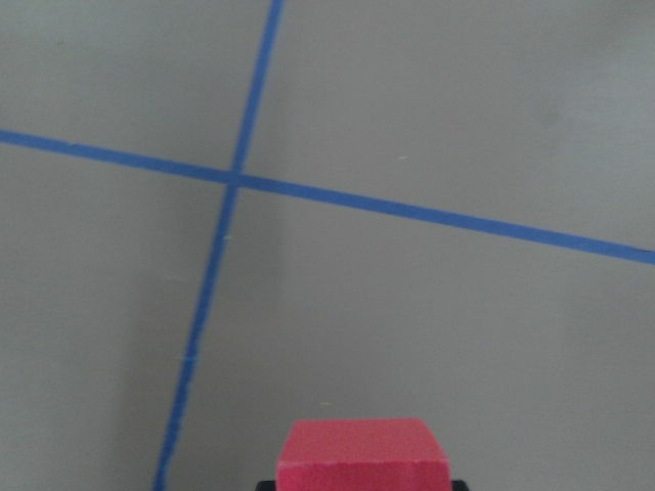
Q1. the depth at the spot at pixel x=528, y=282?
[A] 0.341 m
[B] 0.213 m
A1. [A] 0.341 m

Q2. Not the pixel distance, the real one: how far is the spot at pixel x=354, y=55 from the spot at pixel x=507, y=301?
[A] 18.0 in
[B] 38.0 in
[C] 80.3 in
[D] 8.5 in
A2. [D] 8.5 in

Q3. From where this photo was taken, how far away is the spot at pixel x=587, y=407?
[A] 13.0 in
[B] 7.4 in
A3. [A] 13.0 in

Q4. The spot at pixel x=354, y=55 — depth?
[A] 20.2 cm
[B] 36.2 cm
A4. [B] 36.2 cm

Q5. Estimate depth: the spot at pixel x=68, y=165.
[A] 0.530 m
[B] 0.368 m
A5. [B] 0.368 m

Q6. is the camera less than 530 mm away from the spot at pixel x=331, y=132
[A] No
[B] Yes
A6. [B] Yes

